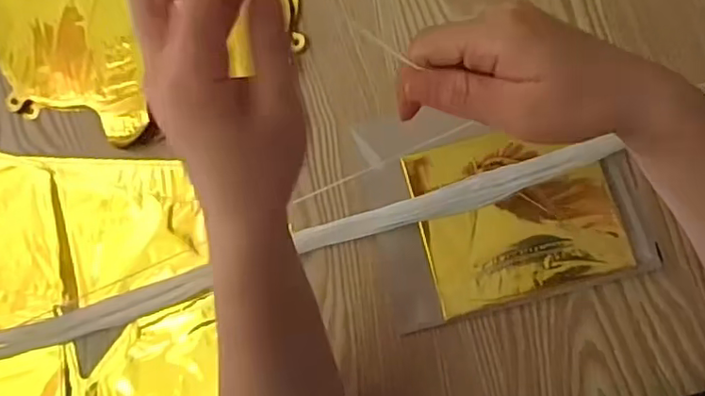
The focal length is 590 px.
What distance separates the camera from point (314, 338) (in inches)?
13.36

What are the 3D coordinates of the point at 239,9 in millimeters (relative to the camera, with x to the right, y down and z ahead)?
(-44, -76, 249)

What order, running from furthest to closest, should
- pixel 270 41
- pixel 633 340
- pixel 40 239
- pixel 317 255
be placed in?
1. pixel 40 239
2. pixel 317 255
3. pixel 633 340
4. pixel 270 41

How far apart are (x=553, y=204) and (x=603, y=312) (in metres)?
0.084

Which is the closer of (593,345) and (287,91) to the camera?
(287,91)

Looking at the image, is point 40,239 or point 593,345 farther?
point 40,239

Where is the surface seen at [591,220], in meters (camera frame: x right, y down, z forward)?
(0.172, 0.016, 0.398)

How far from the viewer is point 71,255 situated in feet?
1.689

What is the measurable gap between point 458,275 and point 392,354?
2.95 inches

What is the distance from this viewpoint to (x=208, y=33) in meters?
0.244

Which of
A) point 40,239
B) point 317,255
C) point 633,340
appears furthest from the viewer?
point 40,239

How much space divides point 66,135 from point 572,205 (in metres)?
0.415

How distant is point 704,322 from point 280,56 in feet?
1.092

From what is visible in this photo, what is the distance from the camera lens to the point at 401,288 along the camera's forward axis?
43.4cm

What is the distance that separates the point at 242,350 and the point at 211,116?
0.131m

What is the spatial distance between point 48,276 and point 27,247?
31 mm

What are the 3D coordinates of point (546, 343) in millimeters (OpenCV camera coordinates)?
(140, 105, 403)

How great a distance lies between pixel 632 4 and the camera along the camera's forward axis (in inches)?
16.30

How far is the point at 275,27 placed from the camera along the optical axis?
9.59 inches

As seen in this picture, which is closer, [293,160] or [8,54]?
[293,160]

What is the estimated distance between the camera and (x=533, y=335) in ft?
1.332

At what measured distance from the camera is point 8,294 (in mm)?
527

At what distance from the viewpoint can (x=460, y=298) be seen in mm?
422
